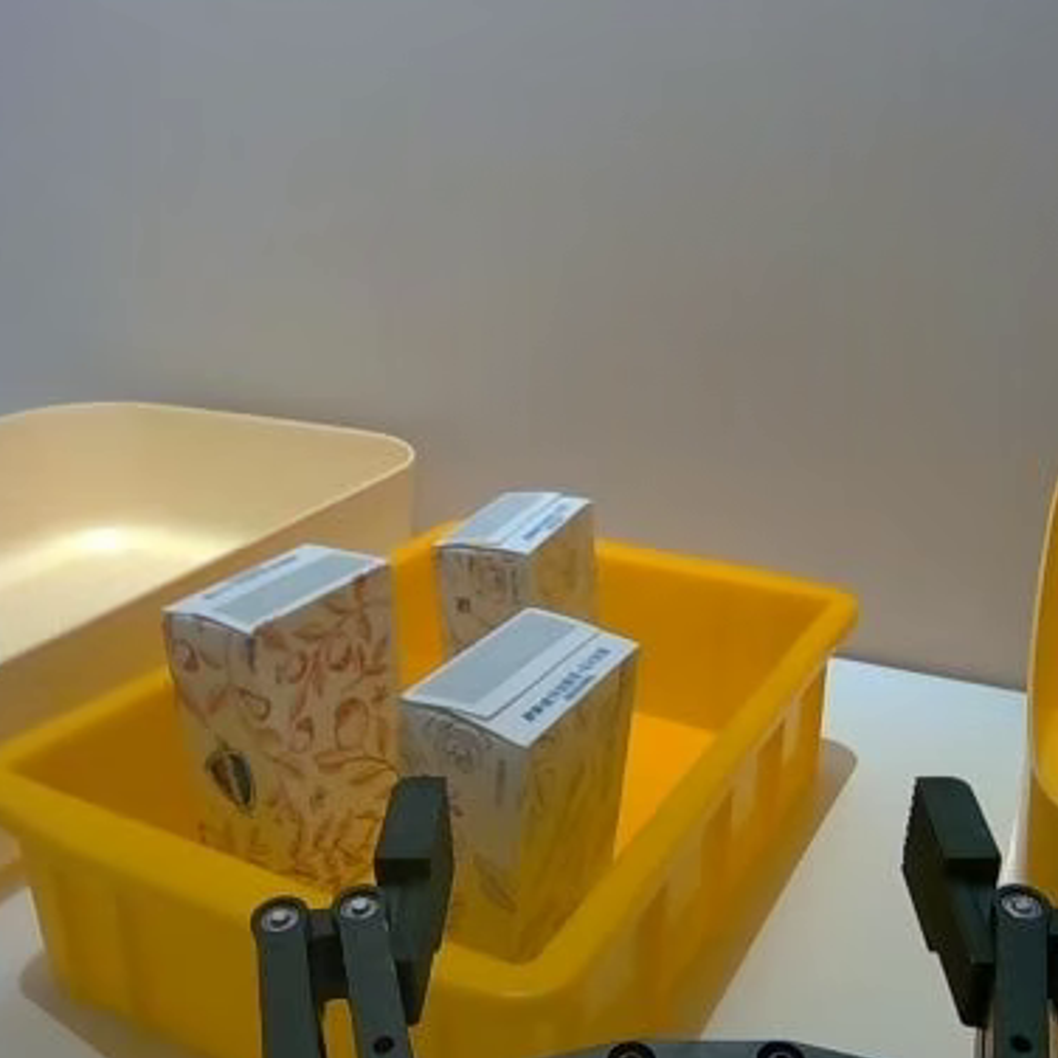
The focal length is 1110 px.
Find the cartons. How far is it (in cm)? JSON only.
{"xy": [521, 778], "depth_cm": 24.8}
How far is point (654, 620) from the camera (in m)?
0.44
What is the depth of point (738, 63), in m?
0.45
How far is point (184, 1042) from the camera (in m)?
0.29
